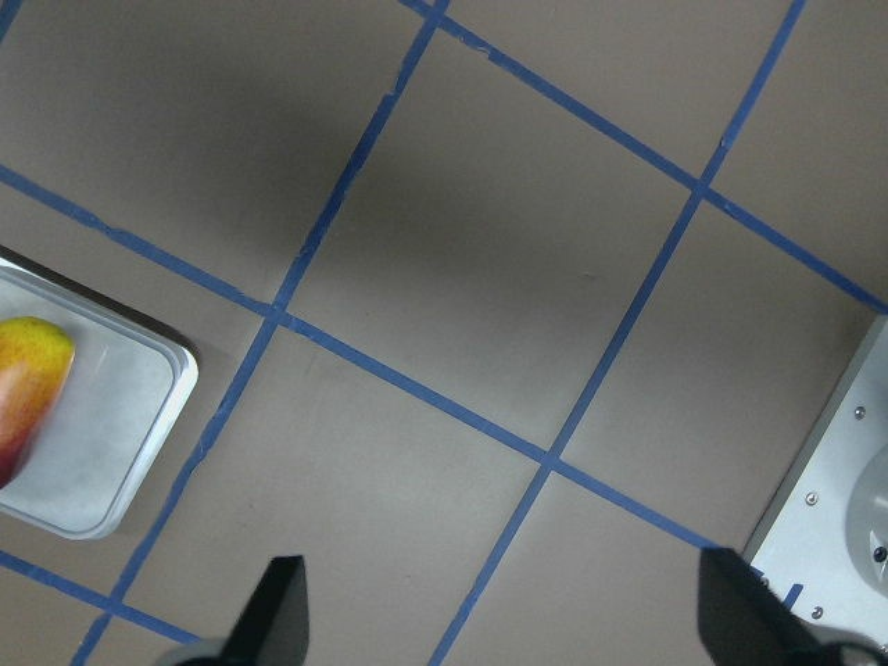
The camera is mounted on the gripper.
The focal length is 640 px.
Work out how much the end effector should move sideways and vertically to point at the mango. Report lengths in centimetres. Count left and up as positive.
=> [26.2, 2.4]
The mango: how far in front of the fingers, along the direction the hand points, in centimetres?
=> 22.8
